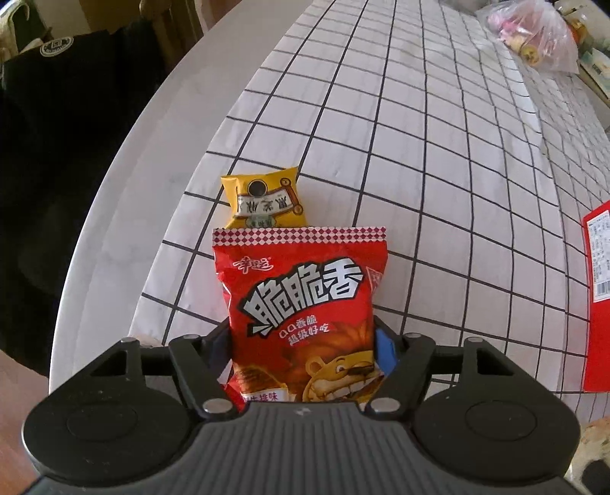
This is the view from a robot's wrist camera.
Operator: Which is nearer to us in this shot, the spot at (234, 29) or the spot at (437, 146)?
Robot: the spot at (437, 146)
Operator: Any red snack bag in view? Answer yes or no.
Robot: yes
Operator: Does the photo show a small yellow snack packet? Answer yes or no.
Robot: yes
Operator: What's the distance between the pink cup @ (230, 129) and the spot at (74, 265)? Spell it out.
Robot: pink cup not found
